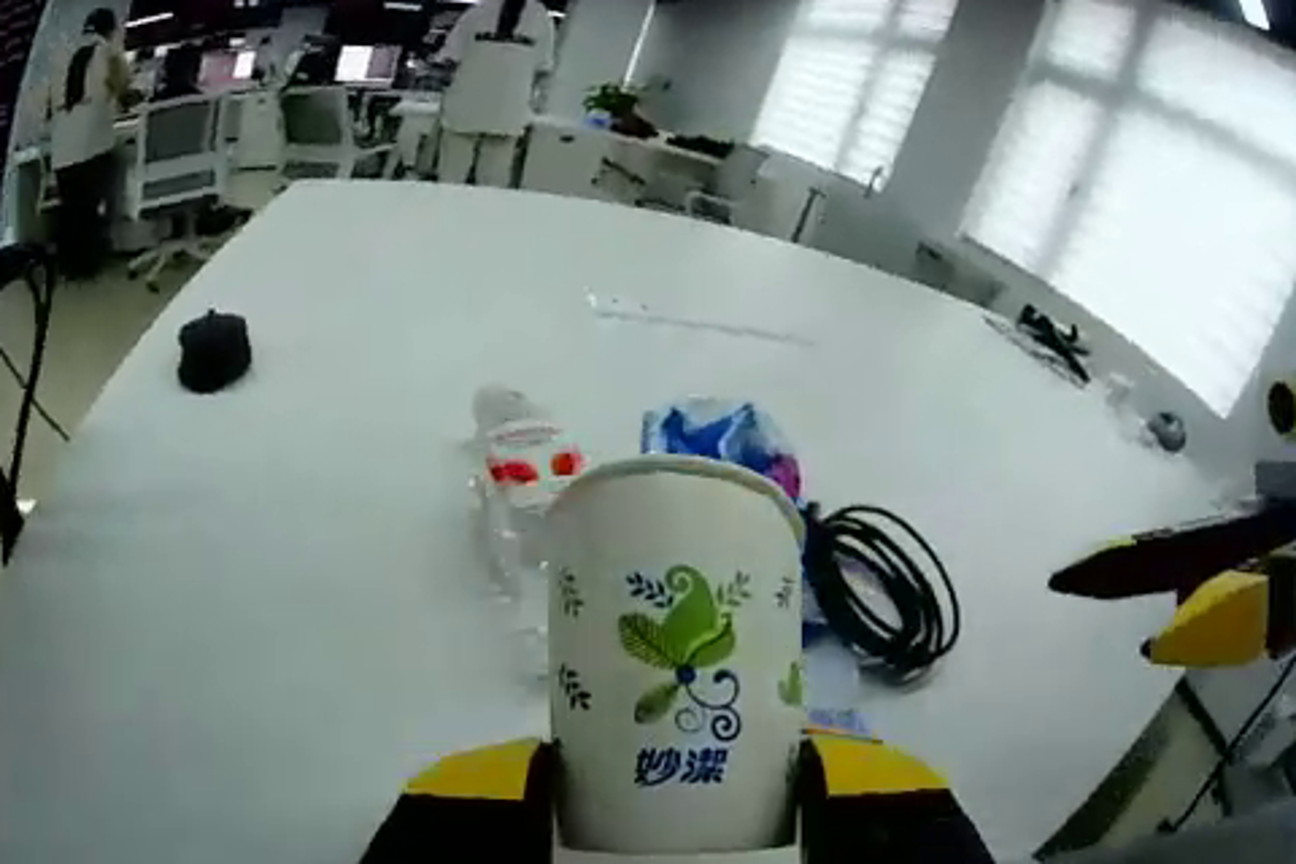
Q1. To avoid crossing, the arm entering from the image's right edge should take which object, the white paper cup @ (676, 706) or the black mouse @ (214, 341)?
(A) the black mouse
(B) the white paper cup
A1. B

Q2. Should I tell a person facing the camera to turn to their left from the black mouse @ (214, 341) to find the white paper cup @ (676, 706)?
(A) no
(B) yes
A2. B

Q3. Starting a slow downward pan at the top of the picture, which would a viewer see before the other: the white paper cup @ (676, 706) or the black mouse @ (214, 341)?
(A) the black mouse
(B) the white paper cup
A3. A

